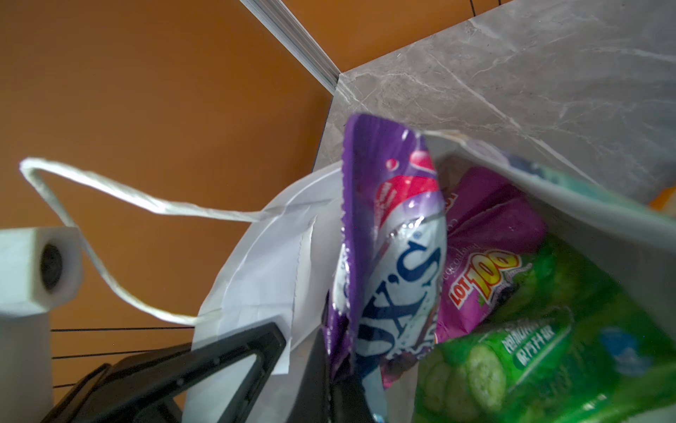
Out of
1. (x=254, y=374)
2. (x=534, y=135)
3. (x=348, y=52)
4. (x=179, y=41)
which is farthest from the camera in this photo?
(x=348, y=52)

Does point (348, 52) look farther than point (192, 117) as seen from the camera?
Yes

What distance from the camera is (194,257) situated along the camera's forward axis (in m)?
0.450

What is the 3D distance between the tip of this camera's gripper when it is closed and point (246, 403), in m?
0.068

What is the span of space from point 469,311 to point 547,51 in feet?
1.161

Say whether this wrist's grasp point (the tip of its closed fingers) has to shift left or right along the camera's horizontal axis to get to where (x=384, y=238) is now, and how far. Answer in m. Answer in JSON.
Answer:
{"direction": "right", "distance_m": 0.017}

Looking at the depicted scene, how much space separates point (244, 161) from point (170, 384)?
1.479 ft

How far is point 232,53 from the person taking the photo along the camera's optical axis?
47.9cm

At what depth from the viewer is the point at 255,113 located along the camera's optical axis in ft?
1.705

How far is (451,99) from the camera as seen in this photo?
39.2cm

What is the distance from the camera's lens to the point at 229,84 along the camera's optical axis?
18.83 inches

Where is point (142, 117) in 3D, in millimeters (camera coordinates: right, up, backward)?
(-305, 134, -384)

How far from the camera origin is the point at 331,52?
600mm

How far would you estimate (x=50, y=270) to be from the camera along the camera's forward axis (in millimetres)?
100

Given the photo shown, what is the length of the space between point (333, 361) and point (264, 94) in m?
0.558

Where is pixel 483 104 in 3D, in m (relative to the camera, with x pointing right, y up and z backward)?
(0.230, 0.143, -0.354)

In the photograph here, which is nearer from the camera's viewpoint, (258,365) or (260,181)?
(258,365)

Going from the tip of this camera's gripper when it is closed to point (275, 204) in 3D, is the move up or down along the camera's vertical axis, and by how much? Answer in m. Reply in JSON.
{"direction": "up", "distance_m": 0.052}

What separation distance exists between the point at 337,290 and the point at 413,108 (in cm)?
44.2

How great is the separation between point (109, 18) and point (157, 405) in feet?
1.606

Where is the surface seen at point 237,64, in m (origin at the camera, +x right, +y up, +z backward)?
(-0.192, 0.272, -0.486)

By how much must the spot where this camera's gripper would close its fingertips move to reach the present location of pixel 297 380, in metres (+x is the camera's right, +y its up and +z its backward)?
(-0.023, -0.059, -0.065)

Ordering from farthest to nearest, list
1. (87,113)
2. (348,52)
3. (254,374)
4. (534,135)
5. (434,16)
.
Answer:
1. (348,52)
2. (434,16)
3. (87,113)
4. (534,135)
5. (254,374)

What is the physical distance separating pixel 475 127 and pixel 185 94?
0.487 meters

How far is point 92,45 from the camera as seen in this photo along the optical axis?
1.113 feet

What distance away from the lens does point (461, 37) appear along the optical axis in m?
0.418

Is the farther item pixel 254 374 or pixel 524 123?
pixel 524 123
